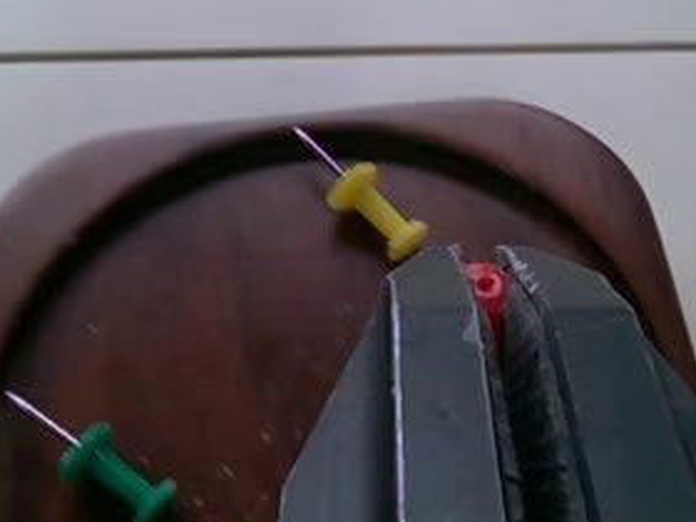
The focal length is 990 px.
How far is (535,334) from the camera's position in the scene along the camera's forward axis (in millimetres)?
76

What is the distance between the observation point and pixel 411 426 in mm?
64

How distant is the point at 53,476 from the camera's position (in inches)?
5.26

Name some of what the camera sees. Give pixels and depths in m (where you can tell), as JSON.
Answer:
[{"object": "yellow pushpin", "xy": [379, 215], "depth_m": 0.151}, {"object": "small red pushpin", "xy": [485, 282]}, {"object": "tray", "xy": [125, 346]}, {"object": "green pushpin", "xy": [118, 478], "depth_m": 0.131}]

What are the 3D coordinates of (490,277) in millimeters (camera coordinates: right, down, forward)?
(13, 1, 90)

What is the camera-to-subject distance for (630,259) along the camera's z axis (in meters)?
0.14

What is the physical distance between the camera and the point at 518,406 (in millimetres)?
73

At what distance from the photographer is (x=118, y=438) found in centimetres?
13.6

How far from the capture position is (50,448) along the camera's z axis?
13.5cm

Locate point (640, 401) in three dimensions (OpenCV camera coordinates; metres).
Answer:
(0.020, 0.009, 0.067)

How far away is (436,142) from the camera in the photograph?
0.509 ft
